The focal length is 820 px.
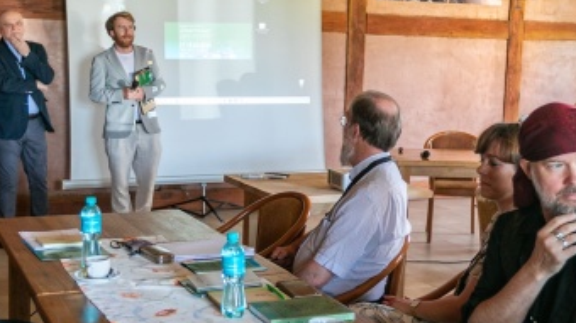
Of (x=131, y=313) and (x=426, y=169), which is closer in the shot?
(x=131, y=313)

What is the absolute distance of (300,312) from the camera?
6.81 feet

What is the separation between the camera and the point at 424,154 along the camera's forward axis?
5.62m

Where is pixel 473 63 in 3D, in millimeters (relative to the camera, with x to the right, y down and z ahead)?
(1881, -998, 8493)

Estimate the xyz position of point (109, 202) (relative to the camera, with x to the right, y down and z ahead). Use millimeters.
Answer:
(-1528, 347, 6895)

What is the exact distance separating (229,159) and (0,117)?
2157mm

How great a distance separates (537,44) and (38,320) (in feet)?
20.7

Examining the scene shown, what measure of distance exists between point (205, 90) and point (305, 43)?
1.05 metres

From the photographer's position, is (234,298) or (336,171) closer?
(234,298)

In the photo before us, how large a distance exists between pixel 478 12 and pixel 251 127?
276 centimetres

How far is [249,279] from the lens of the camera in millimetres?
2437

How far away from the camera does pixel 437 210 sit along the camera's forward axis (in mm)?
7773

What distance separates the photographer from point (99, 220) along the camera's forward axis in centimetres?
270

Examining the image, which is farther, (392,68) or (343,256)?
(392,68)

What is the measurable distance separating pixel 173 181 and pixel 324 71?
1840 millimetres

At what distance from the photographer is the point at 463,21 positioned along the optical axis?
8354 mm

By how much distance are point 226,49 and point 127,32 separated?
4.46 feet

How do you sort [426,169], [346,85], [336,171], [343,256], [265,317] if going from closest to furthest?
[265,317]
[343,256]
[336,171]
[426,169]
[346,85]

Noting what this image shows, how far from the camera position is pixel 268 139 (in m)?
7.43

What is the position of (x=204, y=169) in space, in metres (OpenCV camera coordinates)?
(-0.74, 0.08, 7.17)

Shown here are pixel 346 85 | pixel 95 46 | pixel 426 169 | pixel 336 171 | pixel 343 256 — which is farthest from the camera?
pixel 346 85

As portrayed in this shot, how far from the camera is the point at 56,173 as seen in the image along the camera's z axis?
6802 millimetres

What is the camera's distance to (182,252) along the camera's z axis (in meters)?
2.72
